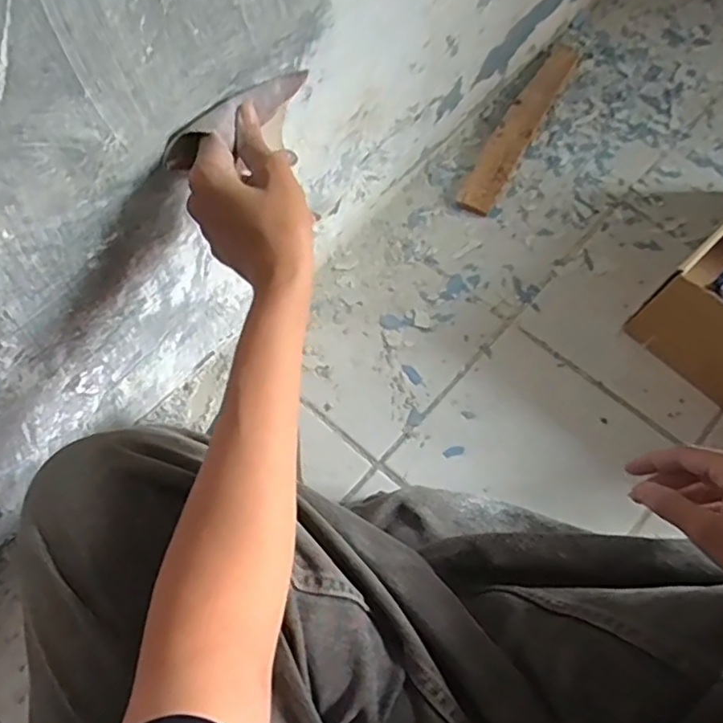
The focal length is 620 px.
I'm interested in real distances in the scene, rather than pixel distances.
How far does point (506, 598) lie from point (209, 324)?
0.331m

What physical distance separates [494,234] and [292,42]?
1.156 ft

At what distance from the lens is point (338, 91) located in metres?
0.486

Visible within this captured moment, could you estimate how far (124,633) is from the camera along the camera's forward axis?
30.6 centimetres

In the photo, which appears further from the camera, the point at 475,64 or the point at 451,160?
the point at 451,160

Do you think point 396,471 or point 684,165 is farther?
point 684,165

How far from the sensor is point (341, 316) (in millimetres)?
637

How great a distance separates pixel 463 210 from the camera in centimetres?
70.6

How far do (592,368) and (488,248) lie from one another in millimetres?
164

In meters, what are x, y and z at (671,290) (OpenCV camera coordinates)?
(0.262, -0.059, 0.573)

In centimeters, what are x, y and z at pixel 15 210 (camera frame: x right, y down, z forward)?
(-17.4, -7.5, 30.1)

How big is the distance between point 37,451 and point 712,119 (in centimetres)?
80.8

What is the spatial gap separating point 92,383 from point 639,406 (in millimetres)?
494

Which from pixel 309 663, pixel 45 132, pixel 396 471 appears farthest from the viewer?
pixel 396 471

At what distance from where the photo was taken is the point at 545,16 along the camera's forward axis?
2.442 feet

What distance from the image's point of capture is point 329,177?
22.19 inches

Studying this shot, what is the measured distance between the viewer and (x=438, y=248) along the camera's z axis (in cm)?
68.1

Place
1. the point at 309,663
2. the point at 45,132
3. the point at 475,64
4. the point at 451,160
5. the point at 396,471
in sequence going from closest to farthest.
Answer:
1. the point at 45,132
2. the point at 309,663
3. the point at 396,471
4. the point at 475,64
5. the point at 451,160

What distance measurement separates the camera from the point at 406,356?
0.622 m

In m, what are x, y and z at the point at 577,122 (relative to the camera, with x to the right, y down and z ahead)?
(0.245, -0.274, 0.772)

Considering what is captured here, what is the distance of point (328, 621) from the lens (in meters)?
0.356

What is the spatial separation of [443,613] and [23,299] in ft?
1.045

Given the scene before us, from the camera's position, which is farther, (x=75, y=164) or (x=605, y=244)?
(x=605, y=244)
